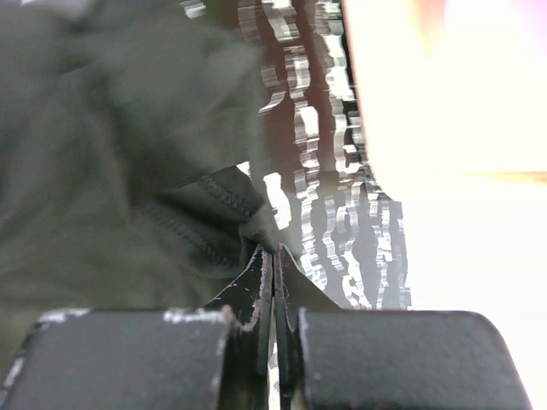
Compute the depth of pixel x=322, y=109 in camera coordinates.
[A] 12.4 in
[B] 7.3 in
[A]
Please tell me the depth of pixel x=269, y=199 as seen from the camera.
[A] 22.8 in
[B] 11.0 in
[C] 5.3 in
[B]
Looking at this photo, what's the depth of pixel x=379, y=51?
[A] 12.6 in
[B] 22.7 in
[A]
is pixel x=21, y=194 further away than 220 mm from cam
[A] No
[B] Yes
[A]
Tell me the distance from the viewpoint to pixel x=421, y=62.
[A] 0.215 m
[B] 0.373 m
[B]
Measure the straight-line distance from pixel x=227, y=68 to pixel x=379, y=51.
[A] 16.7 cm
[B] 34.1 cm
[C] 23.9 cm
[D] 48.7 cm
[A]
